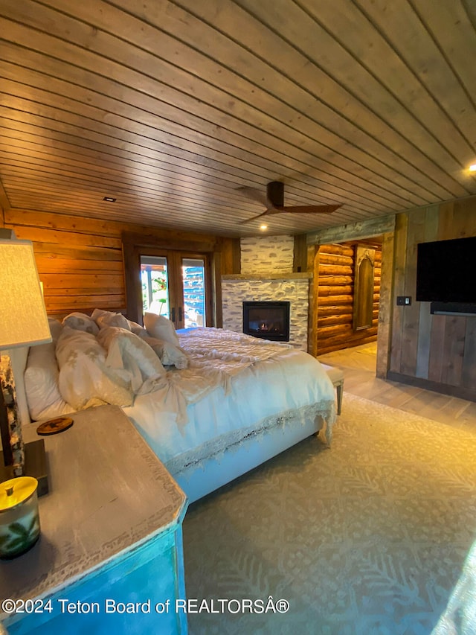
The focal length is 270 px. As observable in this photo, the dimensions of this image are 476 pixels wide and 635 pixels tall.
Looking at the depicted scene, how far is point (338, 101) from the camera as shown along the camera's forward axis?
151 cm

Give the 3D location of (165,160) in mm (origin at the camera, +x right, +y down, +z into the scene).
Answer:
(-570, -1234, 2154)

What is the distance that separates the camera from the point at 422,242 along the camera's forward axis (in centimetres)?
358

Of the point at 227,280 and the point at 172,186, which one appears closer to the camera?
the point at 172,186

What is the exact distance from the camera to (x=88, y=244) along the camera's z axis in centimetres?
379

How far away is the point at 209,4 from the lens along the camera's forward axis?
0.98 meters

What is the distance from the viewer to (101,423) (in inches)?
50.3

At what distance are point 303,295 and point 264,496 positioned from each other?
12.2ft

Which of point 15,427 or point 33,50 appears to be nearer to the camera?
point 15,427

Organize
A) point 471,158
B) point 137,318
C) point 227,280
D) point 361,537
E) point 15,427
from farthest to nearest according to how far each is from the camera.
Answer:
point 227,280 > point 137,318 > point 471,158 > point 361,537 > point 15,427

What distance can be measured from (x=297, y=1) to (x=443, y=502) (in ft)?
8.96

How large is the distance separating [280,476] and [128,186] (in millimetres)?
2900

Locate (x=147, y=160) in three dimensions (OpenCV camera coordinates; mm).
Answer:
(-711, -1234, 2154)

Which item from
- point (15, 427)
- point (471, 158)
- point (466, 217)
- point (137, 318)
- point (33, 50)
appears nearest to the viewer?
point (15, 427)

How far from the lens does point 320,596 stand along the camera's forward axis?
128 centimetres

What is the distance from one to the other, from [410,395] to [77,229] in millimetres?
4871

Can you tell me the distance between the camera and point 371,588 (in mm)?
1310

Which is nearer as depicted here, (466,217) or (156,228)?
(466,217)

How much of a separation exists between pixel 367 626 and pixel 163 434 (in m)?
1.24

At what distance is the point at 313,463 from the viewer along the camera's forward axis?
2203 millimetres

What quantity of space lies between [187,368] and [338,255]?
4.63m

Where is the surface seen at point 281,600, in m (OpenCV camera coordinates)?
(0.20, 1.31, 1.27)

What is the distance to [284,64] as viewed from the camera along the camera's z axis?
125 cm
